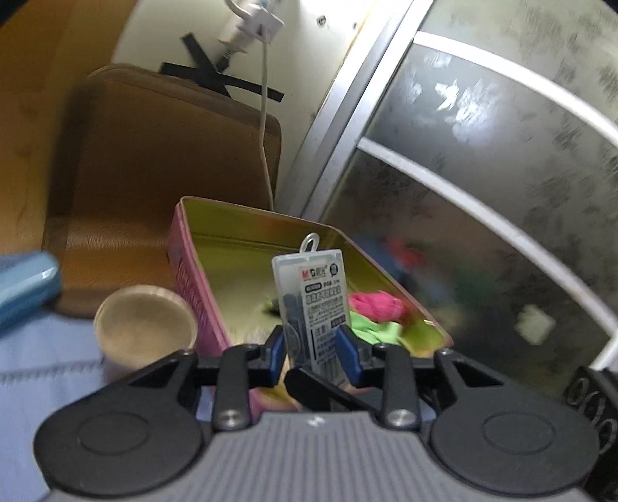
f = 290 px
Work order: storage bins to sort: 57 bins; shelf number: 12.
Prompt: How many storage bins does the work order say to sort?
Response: 57 bins

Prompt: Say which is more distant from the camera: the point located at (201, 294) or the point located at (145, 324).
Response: The point located at (201, 294)

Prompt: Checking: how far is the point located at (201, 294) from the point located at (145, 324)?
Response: 5.7 centimeters

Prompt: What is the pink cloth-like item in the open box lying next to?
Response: A bright green item

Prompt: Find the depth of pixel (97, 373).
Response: 17.3 centimeters

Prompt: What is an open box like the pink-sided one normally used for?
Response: It is used to hold and store small items.

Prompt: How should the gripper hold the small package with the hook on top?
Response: Gently, by its sides, without crushing it

